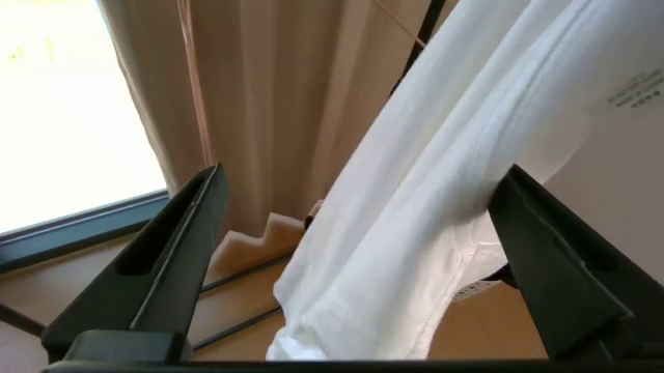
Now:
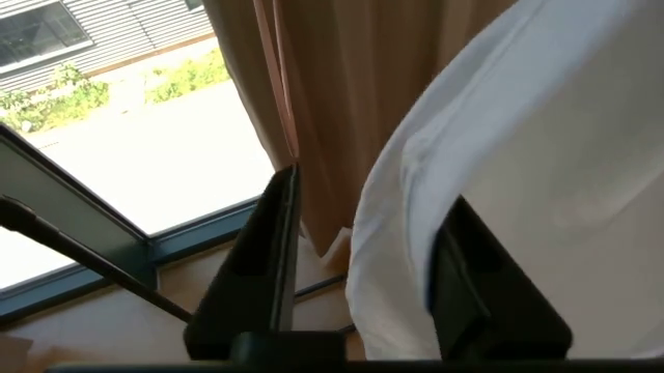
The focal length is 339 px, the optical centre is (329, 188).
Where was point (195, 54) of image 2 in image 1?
[70, 27]
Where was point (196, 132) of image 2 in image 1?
[63, 113]
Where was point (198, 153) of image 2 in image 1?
[63, 138]
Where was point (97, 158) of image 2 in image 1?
out of view
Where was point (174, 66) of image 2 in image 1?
[40, 36]
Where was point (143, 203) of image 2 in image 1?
out of view
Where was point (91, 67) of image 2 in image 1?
out of view
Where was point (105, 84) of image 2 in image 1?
out of view
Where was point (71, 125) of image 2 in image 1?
out of view
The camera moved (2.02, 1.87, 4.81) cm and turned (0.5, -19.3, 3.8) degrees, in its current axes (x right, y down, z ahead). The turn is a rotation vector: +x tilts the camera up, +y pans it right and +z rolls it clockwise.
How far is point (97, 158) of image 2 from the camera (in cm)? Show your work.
In image 1: out of view, so can't triangulate
Estimated depth ≈ 99.9 cm
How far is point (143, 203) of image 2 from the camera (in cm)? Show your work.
In image 1: out of view, so can't triangulate
Estimated depth ≈ 120.1 cm
